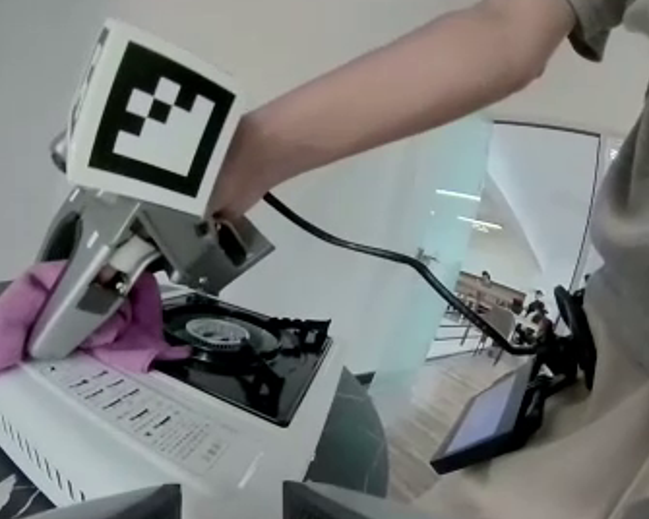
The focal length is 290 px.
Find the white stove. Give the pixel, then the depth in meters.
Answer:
(121, 413), 0.115 meters

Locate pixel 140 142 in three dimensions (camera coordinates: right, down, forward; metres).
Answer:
(-0.070, -0.052, 0.104)

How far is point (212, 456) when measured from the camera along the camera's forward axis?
112 mm

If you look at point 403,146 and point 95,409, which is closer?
point 95,409

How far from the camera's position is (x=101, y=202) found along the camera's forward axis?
0.127m

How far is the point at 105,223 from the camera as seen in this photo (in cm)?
12.0

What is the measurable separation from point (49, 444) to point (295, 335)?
0.272 metres

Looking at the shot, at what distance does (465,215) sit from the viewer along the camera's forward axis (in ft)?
8.097

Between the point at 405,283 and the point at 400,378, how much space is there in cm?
84.5

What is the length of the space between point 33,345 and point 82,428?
67mm

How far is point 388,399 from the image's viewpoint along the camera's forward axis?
6.880ft

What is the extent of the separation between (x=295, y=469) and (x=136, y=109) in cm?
18.5

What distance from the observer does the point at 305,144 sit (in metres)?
0.190

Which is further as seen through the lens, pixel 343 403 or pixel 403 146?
pixel 403 146

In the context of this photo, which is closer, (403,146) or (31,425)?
(31,425)

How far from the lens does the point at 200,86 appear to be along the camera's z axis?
4.51 inches

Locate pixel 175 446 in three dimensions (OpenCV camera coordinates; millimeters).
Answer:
(-69, 89, 108)

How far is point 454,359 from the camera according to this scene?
3748 millimetres
